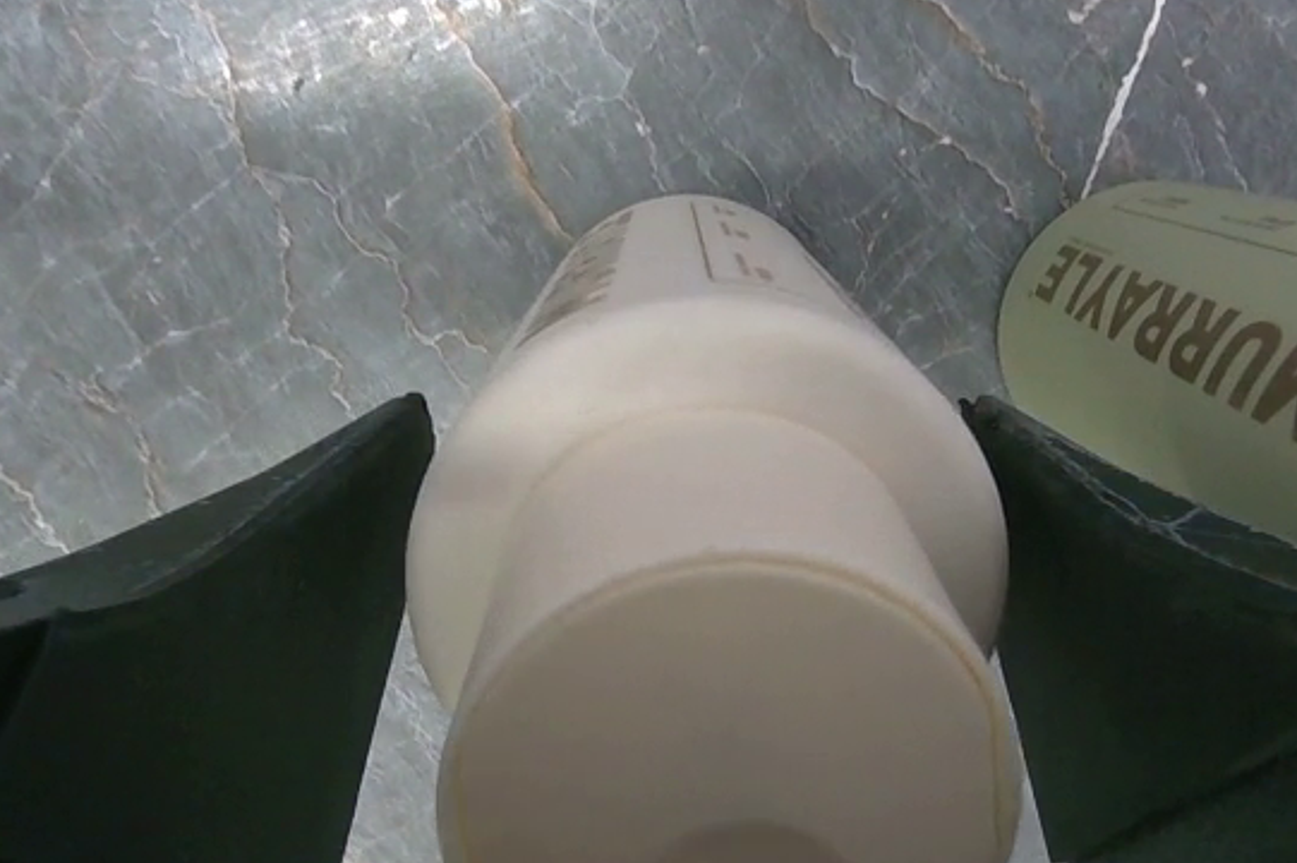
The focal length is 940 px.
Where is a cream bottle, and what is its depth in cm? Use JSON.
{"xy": [715, 538], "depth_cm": 7.2}
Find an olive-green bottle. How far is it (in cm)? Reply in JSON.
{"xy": [1243, 367], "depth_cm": 13.4}
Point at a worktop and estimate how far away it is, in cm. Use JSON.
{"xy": [298, 32], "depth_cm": 20.5}
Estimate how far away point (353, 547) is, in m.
0.116
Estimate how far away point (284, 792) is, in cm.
9.7
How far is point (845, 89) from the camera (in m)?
0.212
